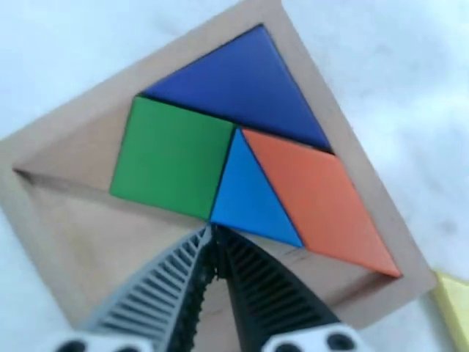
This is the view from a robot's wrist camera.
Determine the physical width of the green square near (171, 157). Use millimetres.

38 millimetres.

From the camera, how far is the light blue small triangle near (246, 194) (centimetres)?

12 centimetres.

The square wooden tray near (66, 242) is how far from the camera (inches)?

5 inches.

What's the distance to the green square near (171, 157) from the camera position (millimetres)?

120 millimetres.

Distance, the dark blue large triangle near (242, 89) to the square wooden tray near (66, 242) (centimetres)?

9 centimetres.

